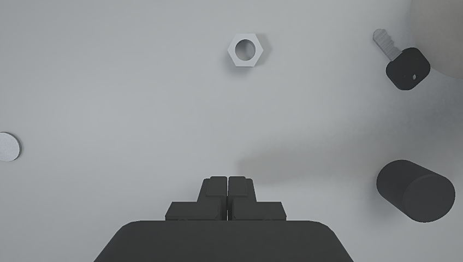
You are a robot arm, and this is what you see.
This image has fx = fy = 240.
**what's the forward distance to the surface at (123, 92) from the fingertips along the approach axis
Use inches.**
1.1 inches

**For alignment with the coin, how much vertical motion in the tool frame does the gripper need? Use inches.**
up by 0.9 inches

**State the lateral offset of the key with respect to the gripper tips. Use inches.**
right by 4.4 inches

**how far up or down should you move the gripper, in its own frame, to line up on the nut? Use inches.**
up by 3.6 inches

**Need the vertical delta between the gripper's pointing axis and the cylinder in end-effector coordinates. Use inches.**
up by 0.1 inches

